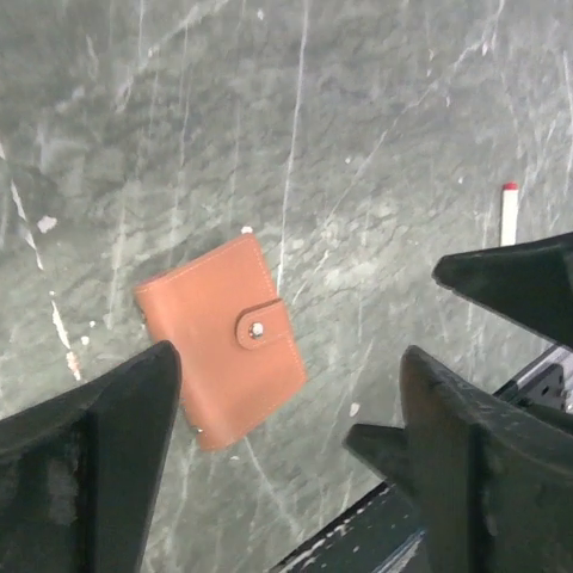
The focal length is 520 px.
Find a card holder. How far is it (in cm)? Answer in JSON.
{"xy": [214, 307], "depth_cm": 28.4}
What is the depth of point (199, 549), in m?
0.313
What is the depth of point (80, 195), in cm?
25.5
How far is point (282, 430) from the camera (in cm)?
34.6
